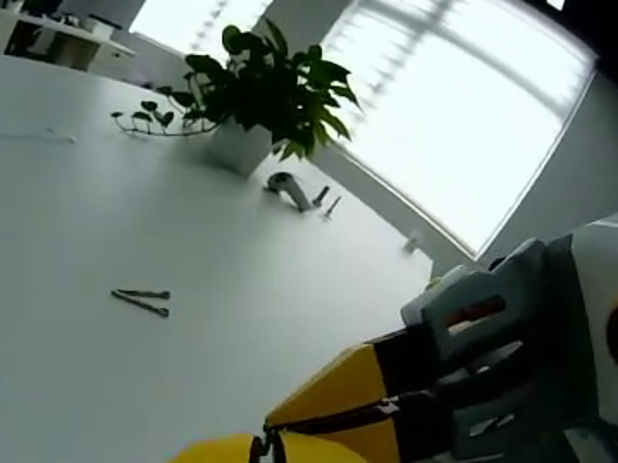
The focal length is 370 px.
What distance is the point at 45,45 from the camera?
291.7 cm

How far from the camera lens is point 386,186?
238.1 cm

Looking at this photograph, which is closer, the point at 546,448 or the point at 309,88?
the point at 546,448

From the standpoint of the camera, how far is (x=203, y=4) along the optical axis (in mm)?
3006

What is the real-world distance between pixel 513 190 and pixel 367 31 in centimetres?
151.9

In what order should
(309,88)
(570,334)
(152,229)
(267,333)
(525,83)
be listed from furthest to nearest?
(525,83)
(309,88)
(152,229)
(267,333)
(570,334)

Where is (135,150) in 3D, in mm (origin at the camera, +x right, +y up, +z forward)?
(-297, 149, 574)

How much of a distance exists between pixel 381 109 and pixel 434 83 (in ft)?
1.43

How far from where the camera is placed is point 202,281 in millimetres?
362

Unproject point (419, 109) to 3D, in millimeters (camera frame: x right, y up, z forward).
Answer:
(770, 848, 2340)

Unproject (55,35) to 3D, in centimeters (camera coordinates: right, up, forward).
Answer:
(-248.0, 216.5, 269.4)

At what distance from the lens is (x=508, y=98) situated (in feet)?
6.98

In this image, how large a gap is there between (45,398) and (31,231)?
0.17m

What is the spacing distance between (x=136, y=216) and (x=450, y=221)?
2252mm

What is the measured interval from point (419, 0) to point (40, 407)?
3.00 m

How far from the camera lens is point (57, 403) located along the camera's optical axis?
15.1cm

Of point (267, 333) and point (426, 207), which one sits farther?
point (426, 207)

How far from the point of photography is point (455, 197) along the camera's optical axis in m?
2.31

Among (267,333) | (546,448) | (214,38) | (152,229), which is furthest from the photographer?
(214,38)

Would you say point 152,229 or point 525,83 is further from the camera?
point 525,83

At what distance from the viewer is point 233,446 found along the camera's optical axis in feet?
0.31

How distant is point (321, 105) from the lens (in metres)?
0.77

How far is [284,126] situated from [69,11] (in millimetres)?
5272
